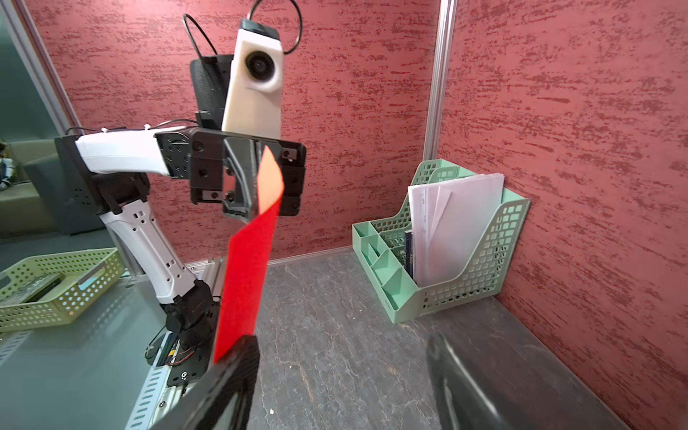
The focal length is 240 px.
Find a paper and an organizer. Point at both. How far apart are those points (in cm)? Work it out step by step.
Paper: pixel (455, 206), depth ≈ 58.0 cm
Organizer: pixel (502, 227), depth ≈ 56.4 cm
Difference in the image plane ≈ 11.4 cm
Depth difference = 58.0 − 56.4 = 1.6 cm
Distance = √(difference in the image plane² + depth difference²) = √(11.4² + 1.6²) = 11.5 cm
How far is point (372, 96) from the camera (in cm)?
75.6
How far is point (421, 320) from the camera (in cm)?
60.6
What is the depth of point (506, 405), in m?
0.44
